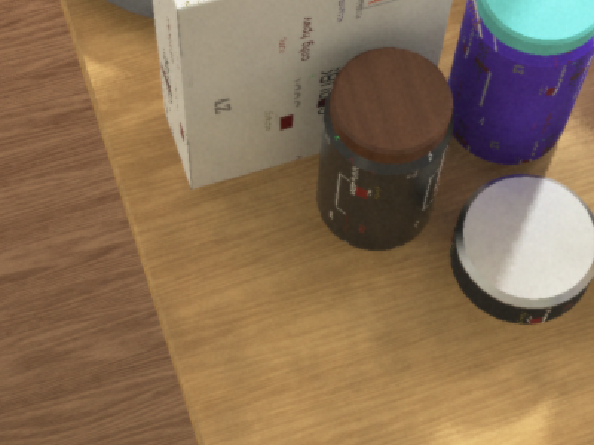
measured depth of the box at (293, 5):
75.0 centimeters.
camera depth of the jar at (383, 147):
77.4 centimeters.
closer to viewer pixel (115, 404) vs the can at (524, 248):
The can at (524, 248).
pixel (410, 88) depth:
78.9 centimeters.
pixel (251, 168) camera depth:
90.2 centimeters.
farther item, pixel (149, 57) vs pixel (349, 100):
Pixel (149, 57).
camera-to-pixel (542, 92) distance:
82.7 centimeters.
pixel (409, 119) observed depth:
78.1 centimeters.
